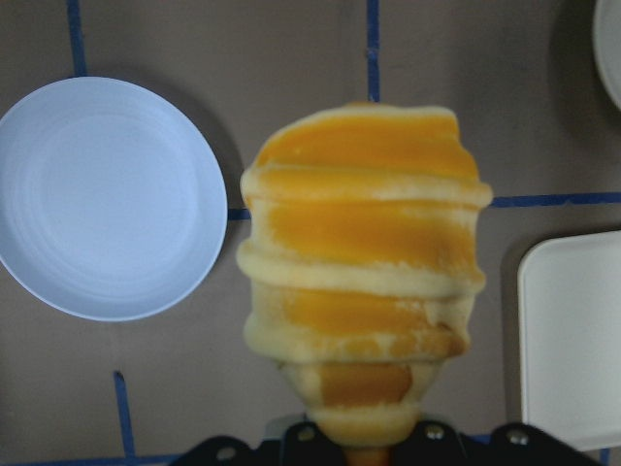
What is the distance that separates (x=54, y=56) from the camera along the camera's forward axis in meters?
0.367

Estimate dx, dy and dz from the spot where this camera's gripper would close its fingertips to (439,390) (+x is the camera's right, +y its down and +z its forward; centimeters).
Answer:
(11.2, 9.7, 28.3)

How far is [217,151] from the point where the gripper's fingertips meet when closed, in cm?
27.8

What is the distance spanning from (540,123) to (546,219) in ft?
0.286

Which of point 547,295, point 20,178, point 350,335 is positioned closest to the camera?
point 350,335

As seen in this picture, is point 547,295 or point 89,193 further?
point 547,295

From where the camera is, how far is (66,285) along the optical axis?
38.8 cm

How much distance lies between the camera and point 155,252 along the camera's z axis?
0.400 m

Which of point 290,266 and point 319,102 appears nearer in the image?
point 290,266

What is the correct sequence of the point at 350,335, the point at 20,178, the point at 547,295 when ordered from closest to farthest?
the point at 350,335 < the point at 20,178 < the point at 547,295

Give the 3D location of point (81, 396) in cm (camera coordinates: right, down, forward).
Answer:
(-21.9, 15.6, 42.8)

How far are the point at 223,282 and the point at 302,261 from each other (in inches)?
12.60

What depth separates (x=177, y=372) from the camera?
0.428 meters

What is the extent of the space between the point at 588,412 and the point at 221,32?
0.500 metres

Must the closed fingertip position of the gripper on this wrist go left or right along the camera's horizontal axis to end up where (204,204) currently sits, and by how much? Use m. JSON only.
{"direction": "left", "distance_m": 0.105}

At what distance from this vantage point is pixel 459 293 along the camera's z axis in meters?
0.109

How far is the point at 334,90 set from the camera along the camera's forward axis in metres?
0.383

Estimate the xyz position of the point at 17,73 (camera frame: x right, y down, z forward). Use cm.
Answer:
(-24.2, -13.1, 36.9)

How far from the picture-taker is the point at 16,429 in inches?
16.99

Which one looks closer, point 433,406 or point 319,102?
point 319,102

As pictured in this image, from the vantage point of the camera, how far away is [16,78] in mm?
369

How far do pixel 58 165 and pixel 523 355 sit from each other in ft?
1.491

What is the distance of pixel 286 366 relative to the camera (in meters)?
0.110

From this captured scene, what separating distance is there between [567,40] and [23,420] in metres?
0.605

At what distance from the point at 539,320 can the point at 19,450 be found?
519mm

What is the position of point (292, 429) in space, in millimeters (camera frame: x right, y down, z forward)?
(-5, 50, 116)

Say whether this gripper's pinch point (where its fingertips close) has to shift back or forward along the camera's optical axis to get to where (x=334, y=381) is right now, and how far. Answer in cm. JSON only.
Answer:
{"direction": "back", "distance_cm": 5.4}
